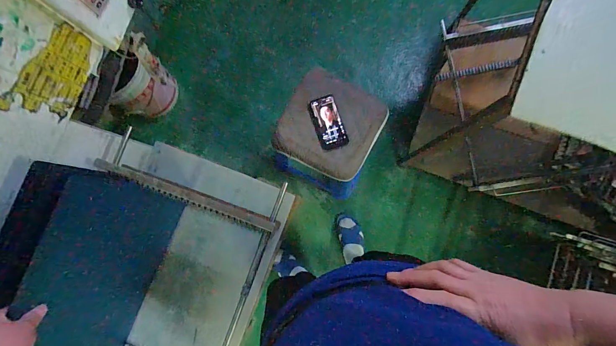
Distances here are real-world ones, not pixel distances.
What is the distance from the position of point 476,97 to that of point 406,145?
1.327 feet

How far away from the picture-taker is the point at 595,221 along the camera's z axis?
130.4 centimetres

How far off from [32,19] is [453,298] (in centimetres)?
69.6

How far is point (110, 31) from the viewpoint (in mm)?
563

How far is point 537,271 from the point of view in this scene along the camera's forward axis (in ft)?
4.112

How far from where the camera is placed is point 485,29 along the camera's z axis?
3.401ft

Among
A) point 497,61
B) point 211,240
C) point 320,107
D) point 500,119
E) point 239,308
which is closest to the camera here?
point 239,308

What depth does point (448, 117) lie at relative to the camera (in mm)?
1199

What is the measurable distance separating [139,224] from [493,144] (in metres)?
1.184

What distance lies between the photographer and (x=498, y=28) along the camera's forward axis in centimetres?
100.9

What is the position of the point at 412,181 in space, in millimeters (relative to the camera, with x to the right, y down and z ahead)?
(472, 41, 1332)

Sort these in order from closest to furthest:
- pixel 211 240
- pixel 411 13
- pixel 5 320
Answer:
pixel 5 320, pixel 211 240, pixel 411 13

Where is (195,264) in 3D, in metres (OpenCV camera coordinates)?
(-0.320, 0.262, 0.839)

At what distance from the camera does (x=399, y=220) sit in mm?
1360

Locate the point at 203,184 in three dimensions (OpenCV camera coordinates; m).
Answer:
(-0.302, 0.033, 0.850)

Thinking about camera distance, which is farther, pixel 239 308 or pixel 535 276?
pixel 535 276

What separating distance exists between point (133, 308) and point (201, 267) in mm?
206

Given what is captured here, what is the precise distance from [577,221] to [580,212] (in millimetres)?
44

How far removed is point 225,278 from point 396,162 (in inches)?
35.23

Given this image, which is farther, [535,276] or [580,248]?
[535,276]

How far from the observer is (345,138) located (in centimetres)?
91.7

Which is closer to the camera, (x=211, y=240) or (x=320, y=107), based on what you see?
(x=211, y=240)

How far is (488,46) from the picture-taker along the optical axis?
4.187ft
